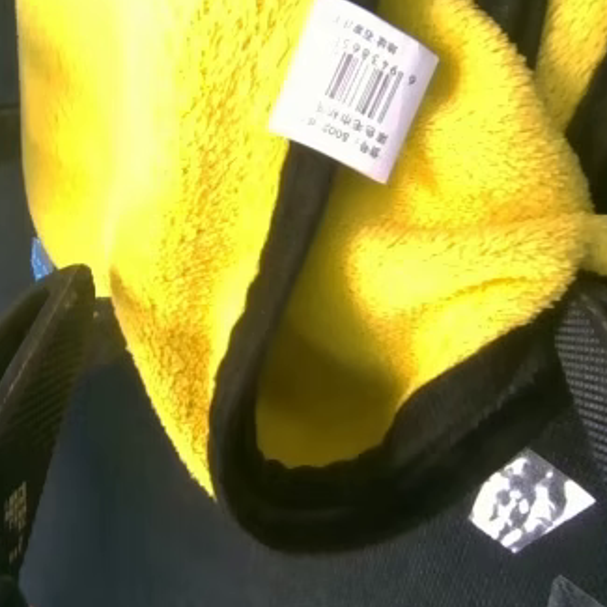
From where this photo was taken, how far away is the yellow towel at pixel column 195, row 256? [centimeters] About 11.0cm from the camera.
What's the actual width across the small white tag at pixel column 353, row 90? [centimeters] It measures about 2.1cm.
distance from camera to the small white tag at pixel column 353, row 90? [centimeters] It's 9.6cm away.
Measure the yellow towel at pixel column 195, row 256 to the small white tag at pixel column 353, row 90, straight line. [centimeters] About 3.9cm.
